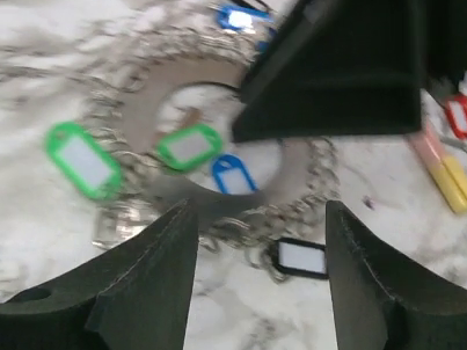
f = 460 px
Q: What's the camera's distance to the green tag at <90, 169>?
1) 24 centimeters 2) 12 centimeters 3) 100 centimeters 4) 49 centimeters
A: 1) 24 centimeters
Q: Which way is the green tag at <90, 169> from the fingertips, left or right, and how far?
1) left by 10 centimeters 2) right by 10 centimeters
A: 1) left by 10 centimeters
